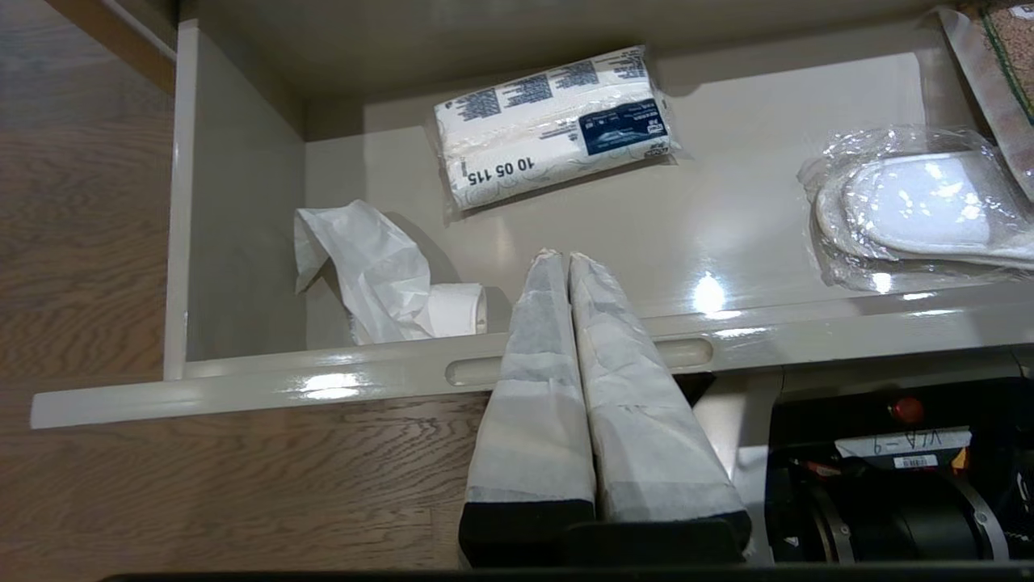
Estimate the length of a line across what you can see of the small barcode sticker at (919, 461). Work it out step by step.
Real span: about 4.3 cm
Opposite edges: (893, 463), (936, 460)
Span in pixels = sqrt((936 - 893)^2 + (463 - 460)^2) = 43 px
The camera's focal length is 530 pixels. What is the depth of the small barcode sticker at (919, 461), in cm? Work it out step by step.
Depth = focal length * real span / span in pixels = 530 * 4.3 / 43 = 53.0 cm
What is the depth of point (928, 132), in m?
0.452
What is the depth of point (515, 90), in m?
0.469
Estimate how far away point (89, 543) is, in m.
0.897
